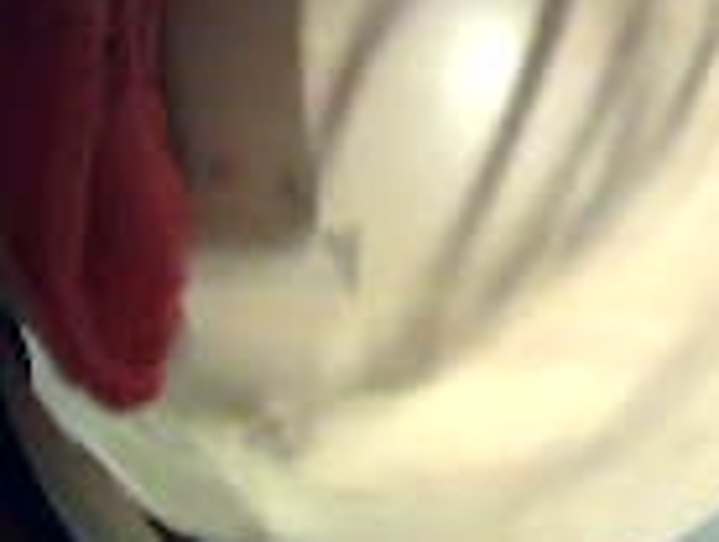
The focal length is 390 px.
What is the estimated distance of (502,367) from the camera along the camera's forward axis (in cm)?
9.1

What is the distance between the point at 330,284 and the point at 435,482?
9.2cm

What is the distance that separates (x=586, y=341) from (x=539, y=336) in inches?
0.46

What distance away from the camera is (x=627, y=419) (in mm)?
106

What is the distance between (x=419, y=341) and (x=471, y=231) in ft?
0.098

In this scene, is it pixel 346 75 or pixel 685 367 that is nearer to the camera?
pixel 346 75

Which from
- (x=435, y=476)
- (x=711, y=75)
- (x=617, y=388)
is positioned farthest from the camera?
(x=435, y=476)

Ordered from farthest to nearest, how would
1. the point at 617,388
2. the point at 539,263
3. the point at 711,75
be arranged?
the point at 617,388 > the point at 539,263 > the point at 711,75

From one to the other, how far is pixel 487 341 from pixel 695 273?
0.048 metres

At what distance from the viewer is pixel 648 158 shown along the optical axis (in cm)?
5.0

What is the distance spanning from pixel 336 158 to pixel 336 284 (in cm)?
2.5

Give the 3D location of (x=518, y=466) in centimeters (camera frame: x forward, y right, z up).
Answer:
(12.7, 4.3, -6.7)

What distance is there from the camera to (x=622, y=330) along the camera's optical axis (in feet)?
0.256

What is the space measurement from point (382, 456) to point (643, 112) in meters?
0.119

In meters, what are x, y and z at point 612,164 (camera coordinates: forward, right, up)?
(0.053, 0.038, 0.016)

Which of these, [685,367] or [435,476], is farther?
[435,476]

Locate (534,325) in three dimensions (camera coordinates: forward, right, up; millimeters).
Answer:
(80, 34, -12)

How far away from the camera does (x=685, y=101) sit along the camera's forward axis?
4.2 cm

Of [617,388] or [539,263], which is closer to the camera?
[539,263]

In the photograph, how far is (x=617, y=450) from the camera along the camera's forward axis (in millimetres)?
121

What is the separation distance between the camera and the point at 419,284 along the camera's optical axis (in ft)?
0.253

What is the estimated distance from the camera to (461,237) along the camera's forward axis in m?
0.068

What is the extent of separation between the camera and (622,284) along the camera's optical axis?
0.069 meters
